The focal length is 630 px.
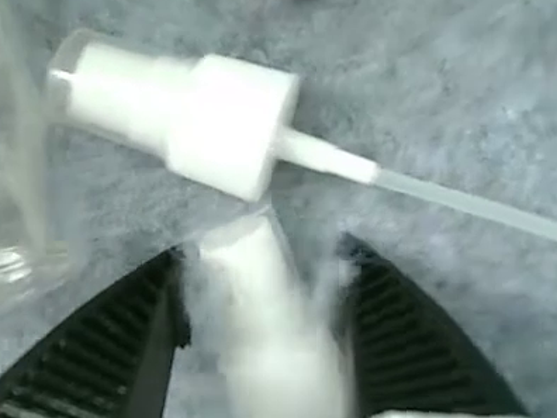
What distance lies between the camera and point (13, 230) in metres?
0.13

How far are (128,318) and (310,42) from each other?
2.35 inches

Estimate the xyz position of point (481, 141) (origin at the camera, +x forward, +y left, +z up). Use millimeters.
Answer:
(120, -37, 13)

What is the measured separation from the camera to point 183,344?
0.419ft

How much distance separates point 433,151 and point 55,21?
0.08 meters

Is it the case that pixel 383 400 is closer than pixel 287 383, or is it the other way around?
pixel 383 400

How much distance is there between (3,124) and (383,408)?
0.298 ft

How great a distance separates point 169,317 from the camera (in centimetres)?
11.6

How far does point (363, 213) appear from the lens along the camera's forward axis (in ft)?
0.41

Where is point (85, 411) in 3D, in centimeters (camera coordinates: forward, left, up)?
(8.7, 2.7, -2.8)

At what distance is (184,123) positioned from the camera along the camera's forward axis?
10.4cm

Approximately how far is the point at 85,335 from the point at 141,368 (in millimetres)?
12

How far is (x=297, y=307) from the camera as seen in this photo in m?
0.12

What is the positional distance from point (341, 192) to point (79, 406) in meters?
0.06

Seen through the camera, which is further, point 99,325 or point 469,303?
point 469,303

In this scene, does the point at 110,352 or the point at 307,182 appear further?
the point at 307,182

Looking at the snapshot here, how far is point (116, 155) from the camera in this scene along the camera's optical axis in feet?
0.41

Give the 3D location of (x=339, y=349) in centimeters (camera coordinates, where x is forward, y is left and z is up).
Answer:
(11.2, -1.0, -2.4)

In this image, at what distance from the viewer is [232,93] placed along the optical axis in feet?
0.33

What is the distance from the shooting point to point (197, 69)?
10.2 centimetres

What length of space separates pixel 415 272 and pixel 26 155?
3.22 inches
